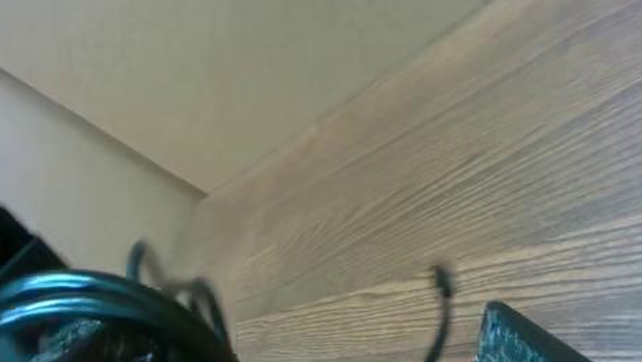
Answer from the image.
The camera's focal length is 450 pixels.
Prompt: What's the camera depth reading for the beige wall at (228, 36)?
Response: 0.743 m

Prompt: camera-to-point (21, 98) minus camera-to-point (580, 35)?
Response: 0.554 m

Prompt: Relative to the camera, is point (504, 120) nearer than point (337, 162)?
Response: Yes

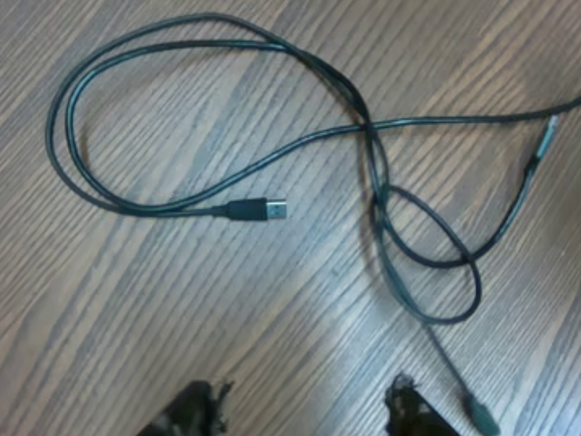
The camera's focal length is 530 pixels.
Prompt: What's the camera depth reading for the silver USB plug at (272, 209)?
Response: 0.352 m

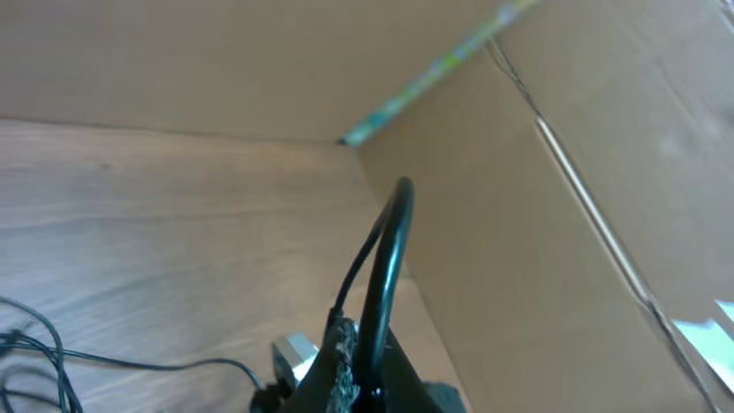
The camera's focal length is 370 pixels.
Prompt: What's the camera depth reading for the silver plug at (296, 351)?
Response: 0.270 m

